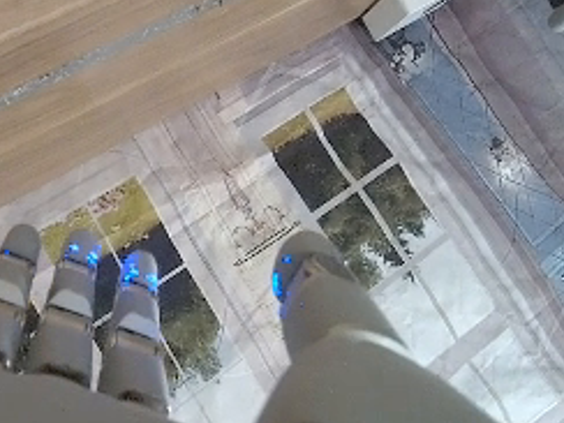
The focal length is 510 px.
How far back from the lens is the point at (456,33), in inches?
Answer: 38.6 in from the camera.
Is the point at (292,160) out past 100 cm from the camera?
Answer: No.
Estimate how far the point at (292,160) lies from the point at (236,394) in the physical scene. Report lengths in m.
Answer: Looks like 0.306 m.
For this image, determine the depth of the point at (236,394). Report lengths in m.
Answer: I'd estimate 0.631 m.
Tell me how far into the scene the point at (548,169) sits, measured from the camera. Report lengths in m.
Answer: Maybe 0.974 m.
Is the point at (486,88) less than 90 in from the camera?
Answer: Yes.
